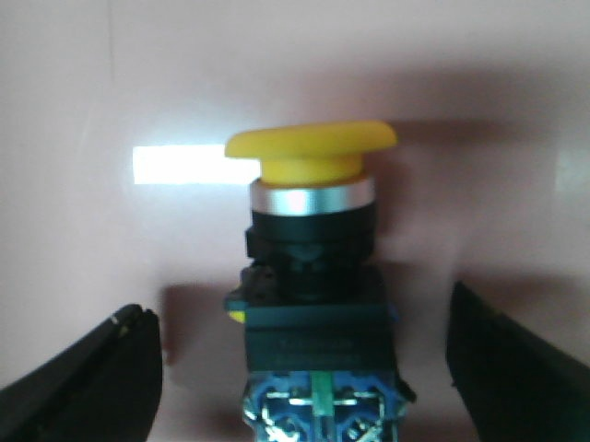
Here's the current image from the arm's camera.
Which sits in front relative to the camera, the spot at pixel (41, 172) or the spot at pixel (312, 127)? The spot at pixel (312, 127).
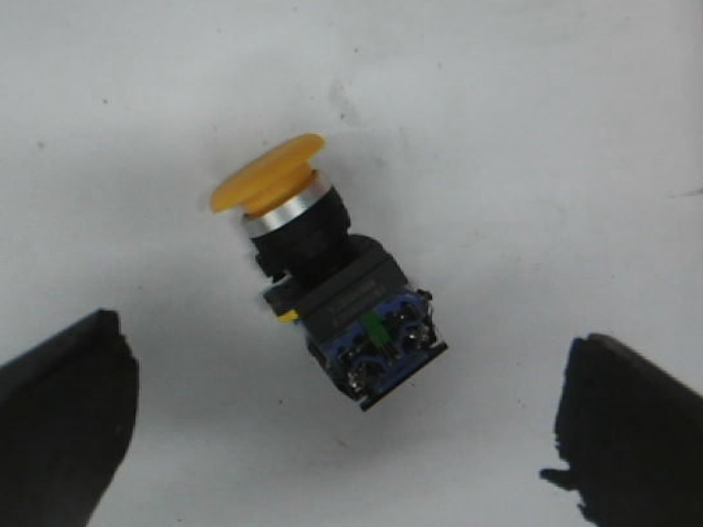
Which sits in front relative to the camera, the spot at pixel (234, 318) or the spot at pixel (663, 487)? The spot at pixel (663, 487).
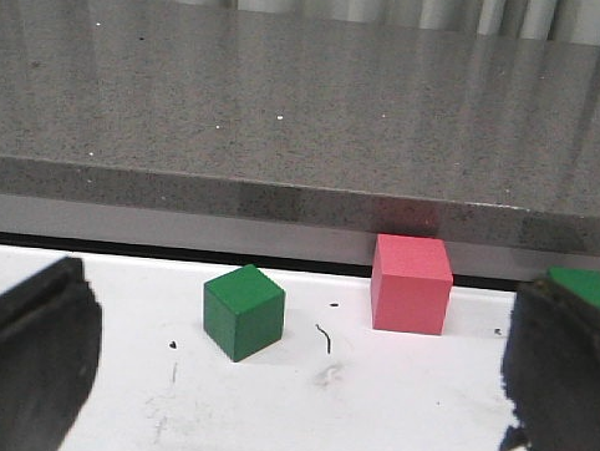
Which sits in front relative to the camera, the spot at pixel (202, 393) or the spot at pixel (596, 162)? The spot at pixel (202, 393).
